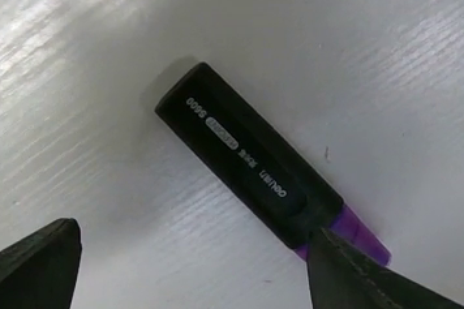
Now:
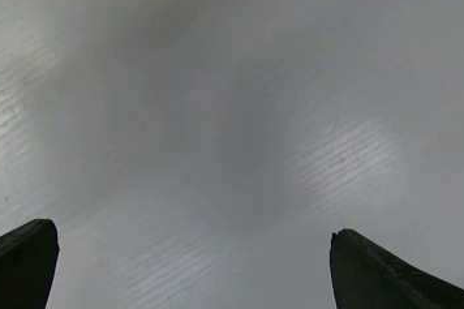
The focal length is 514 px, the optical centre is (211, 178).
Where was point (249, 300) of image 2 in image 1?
[148, 203]
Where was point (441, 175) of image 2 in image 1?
out of view
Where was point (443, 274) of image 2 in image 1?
out of view
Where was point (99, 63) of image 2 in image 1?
out of view
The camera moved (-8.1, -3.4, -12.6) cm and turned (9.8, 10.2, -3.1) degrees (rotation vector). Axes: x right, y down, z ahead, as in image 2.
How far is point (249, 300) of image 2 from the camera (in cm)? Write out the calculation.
Same point in image 1: (148, 203)
Lens distortion: small
Without the rotation = (148, 203) rotated by (-9.8, -10.2, 3.1) degrees = (45, 289)
Disparity in x = 45 - 249 = -204 px
Pixels from centre = 45 - 211 = -166 px
Depth = (focal length · move right - pixels from centre · move ahead) / disparity = (514 · (-8.1) - (-166) · (-12.6)) / (-204) = (-4163.4 - 2091.6) / (-204) = -6255 / (-204) = 30.7 cm
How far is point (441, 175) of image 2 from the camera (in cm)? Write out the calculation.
Same point in image 1: out of view, so can't triangulate
Depth ≈ 31.8 cm
